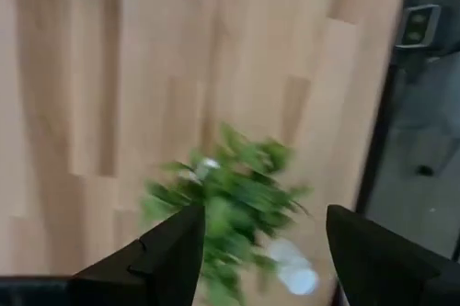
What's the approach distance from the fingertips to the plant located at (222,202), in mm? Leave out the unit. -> 104
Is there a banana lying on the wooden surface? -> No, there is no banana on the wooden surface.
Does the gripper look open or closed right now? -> The gripper is open, with a clear gap between its two dark fingers.
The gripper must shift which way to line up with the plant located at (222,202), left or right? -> left
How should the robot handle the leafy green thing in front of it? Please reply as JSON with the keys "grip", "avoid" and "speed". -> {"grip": "gentle, holding a sturdy part rather than the leaves", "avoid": "crushing or tearing the leaves", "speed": "slow"}
